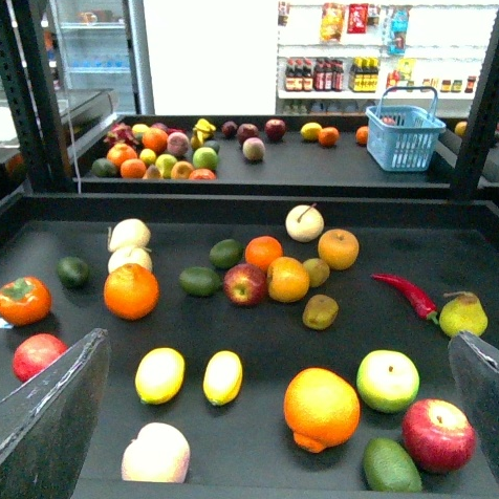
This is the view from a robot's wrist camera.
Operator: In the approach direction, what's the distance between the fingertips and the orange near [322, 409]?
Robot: 26.7 centimetres
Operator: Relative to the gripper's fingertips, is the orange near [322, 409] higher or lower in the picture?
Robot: Lower
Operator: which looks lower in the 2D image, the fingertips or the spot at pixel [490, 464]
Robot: The spot at pixel [490, 464]
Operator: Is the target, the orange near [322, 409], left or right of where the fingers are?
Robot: Right
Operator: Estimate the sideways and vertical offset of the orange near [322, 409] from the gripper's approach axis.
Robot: Right 8.8 centimetres, down 34.8 centimetres
